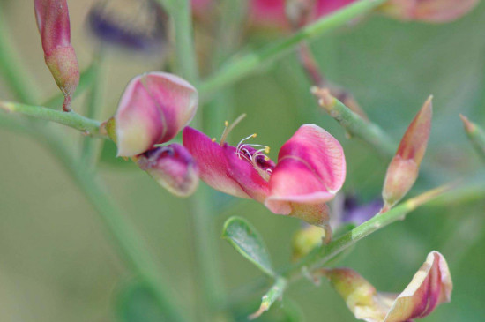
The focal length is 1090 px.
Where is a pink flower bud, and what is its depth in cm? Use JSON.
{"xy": [407, 158], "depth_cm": 9.6}
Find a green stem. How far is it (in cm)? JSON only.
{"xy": [359, 234], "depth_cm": 9.2}
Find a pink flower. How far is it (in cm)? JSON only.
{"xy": [274, 181], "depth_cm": 9.0}
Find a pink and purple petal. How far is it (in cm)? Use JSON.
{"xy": [307, 169], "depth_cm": 9.0}
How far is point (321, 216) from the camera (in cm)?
9.3
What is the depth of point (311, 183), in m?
0.089
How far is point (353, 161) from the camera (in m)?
0.143
